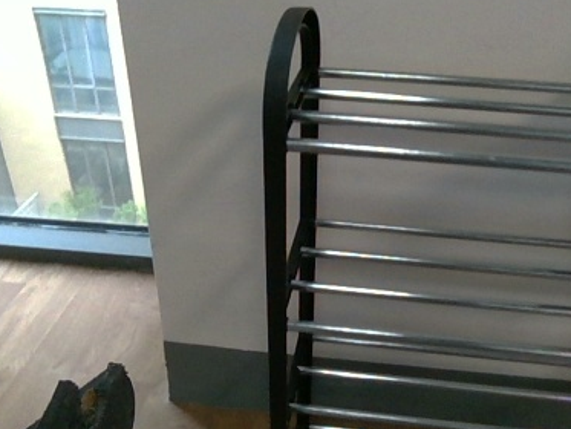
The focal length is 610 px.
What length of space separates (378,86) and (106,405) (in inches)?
17.95

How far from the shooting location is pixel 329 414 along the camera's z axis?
29.73 inches

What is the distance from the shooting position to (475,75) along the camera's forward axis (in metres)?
0.498

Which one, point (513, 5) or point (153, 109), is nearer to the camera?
point (513, 5)

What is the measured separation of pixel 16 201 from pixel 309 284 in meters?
0.979

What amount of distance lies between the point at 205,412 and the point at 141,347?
17.3cm

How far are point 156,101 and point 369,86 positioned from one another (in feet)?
0.645

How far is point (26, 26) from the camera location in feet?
3.718

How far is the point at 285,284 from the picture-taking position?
44.0 centimetres

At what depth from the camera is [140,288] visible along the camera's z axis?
1.043m

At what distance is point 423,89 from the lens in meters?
0.507

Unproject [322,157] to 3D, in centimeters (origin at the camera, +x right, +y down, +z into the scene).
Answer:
(3.4, -5.2, 56.5)

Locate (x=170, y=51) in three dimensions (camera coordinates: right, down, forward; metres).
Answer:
(-0.099, -0.141, 0.548)

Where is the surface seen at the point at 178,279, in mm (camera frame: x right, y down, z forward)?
(-117, 73, 679)

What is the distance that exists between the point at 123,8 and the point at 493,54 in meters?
0.311

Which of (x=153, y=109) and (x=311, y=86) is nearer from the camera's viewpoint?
(x=311, y=86)

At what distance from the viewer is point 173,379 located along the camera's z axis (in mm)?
775

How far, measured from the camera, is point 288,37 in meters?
0.382

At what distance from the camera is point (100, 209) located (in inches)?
51.05

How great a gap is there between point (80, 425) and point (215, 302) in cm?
61.0
